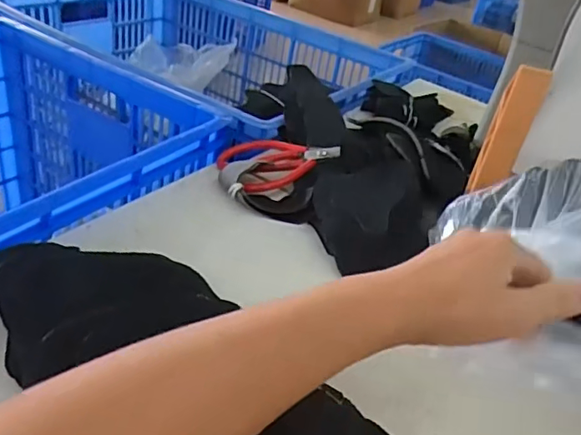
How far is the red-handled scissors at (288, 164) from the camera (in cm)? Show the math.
Edge pixels: (218, 156), (339, 156)
Actual span across the view ≈ 13.8 cm
Span in pixels = 339 − 218 = 121 px
Focal length ≈ 550 px
Distance = focal length × actual span ÷ span in pixels = 550 × 13.8 ÷ 121 = 62.7 cm
